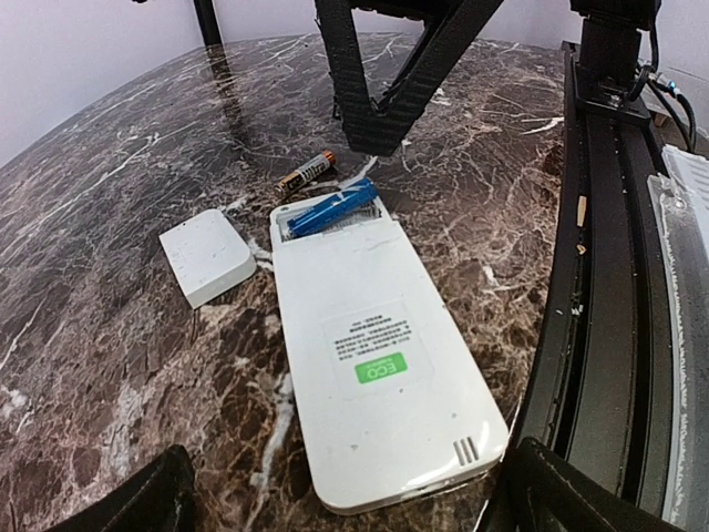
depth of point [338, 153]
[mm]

237

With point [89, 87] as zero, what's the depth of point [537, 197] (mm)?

-354

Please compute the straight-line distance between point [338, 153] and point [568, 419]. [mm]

198

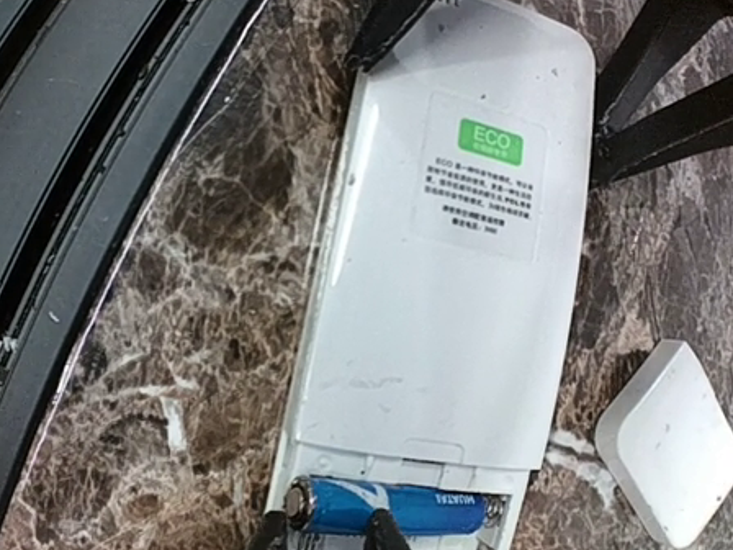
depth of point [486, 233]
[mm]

109

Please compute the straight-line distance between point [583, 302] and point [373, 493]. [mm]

74

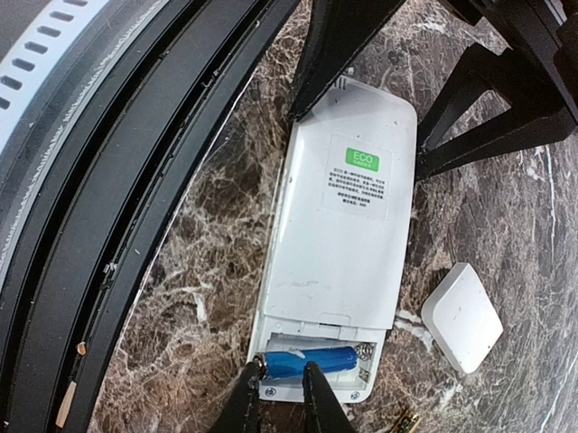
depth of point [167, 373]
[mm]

109

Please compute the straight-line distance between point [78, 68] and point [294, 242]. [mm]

125

